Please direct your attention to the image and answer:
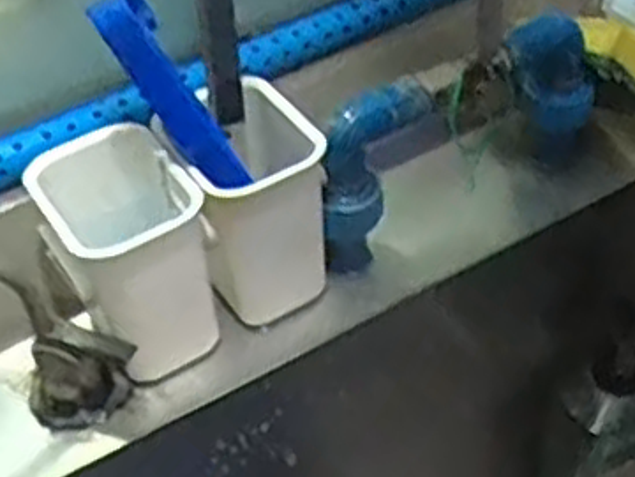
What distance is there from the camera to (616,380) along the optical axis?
0.760m

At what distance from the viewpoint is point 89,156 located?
594 millimetres

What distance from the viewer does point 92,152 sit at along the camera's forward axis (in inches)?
23.36

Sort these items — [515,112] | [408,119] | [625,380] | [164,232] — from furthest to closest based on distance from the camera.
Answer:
[625,380], [515,112], [408,119], [164,232]

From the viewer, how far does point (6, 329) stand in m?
0.612

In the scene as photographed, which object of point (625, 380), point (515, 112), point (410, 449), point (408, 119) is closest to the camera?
point (408, 119)

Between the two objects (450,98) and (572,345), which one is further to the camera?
(572,345)

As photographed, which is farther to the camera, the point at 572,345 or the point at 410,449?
the point at 410,449

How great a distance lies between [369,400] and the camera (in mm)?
951

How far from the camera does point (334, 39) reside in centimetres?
68.6

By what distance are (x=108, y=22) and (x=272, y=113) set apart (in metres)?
0.116

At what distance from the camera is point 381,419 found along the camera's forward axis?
0.952 m

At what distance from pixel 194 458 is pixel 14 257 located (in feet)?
1.150

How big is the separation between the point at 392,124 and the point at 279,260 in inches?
3.94

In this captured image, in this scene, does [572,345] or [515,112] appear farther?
[572,345]

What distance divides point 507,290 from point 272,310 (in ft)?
0.736

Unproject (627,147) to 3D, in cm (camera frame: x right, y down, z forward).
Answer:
(21.0, -6.2, 71.5)

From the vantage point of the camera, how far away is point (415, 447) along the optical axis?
95.1 centimetres

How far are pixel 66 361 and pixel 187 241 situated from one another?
0.299 feet

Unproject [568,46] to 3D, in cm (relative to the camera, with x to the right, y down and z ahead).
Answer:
(15.1, -11.5, 63.6)

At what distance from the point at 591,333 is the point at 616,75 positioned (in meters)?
0.202

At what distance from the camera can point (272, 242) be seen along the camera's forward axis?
59.9 centimetres

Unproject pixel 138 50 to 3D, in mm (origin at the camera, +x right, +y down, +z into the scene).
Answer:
(-85, -90, 516)
